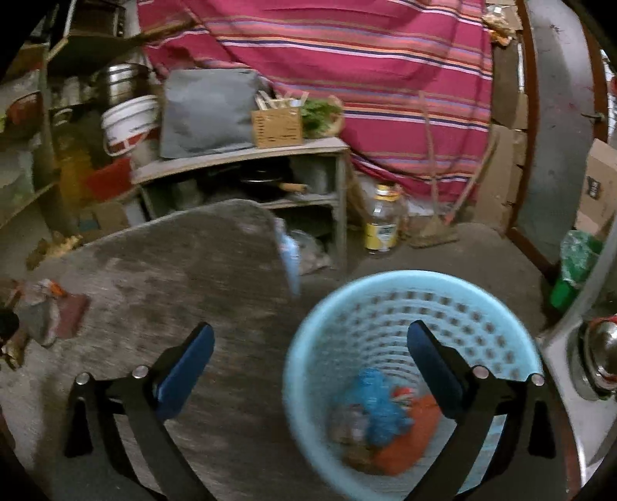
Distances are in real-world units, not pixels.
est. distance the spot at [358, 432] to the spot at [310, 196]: 72.1 centimeters
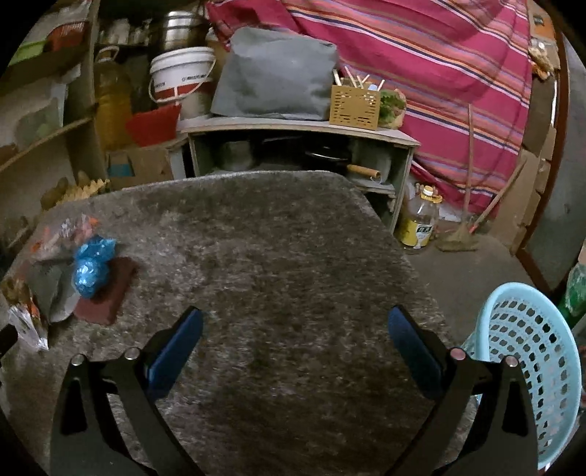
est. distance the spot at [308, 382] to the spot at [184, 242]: 20.2 centimeters
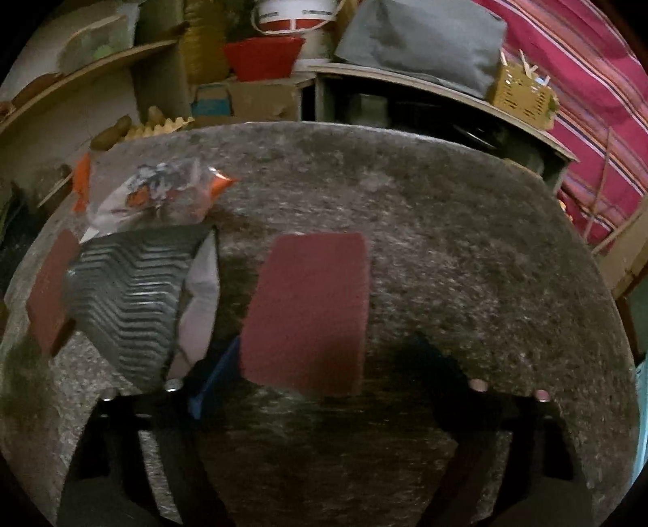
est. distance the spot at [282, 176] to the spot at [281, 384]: 16.6 centimeters
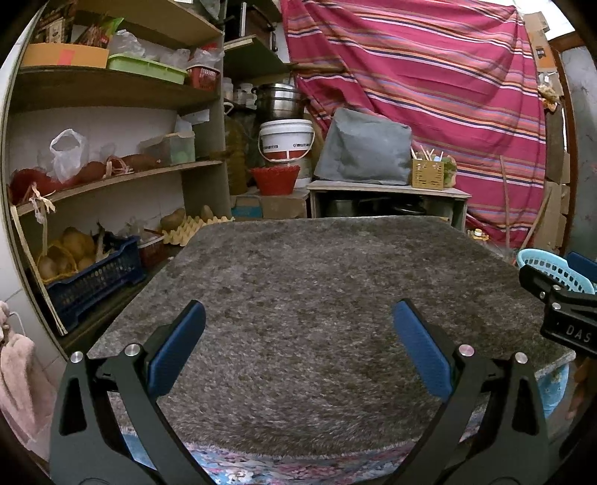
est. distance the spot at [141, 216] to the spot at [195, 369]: 80.3 centimeters
